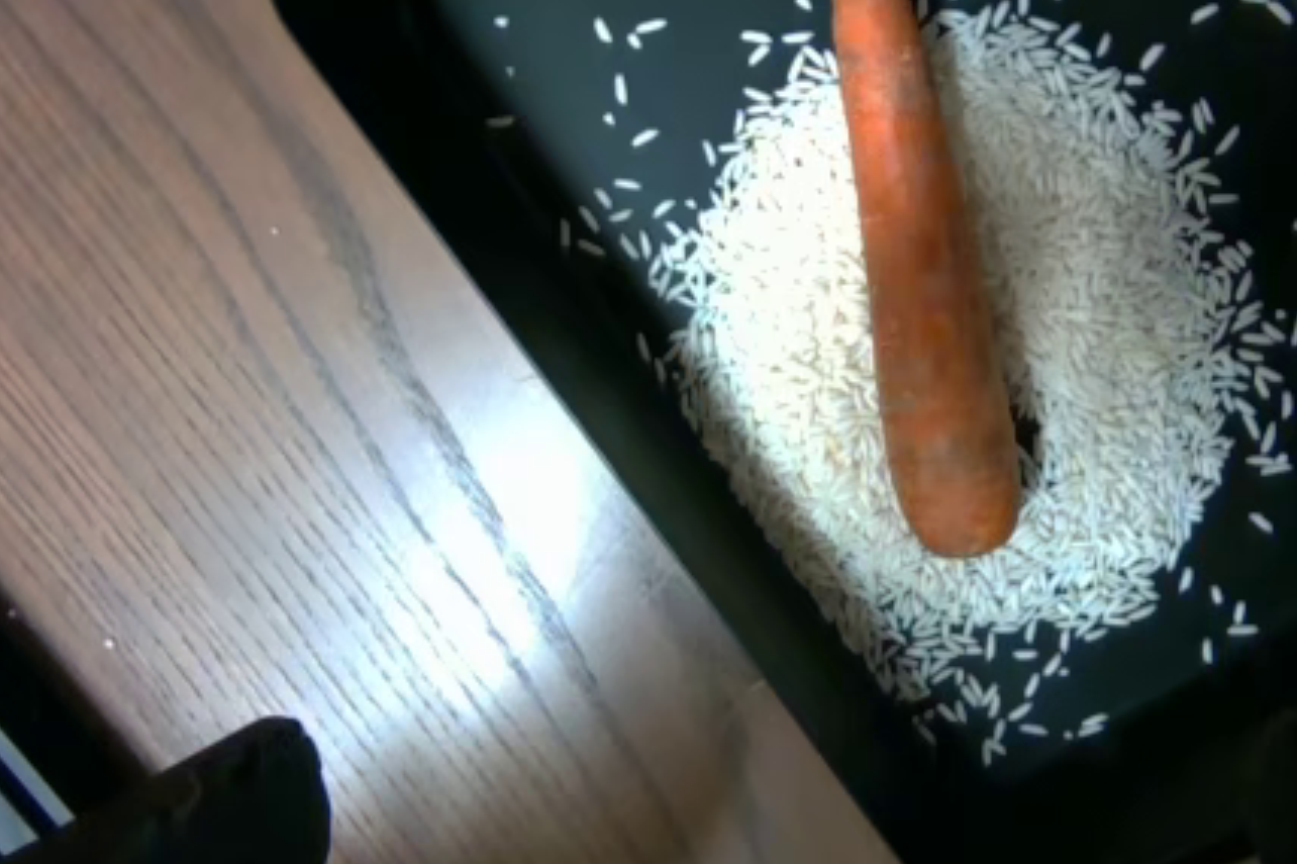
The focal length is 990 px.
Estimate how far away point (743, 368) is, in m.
0.24
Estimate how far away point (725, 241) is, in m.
0.23
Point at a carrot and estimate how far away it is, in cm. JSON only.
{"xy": [940, 386], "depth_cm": 20.9}
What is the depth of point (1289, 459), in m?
0.23
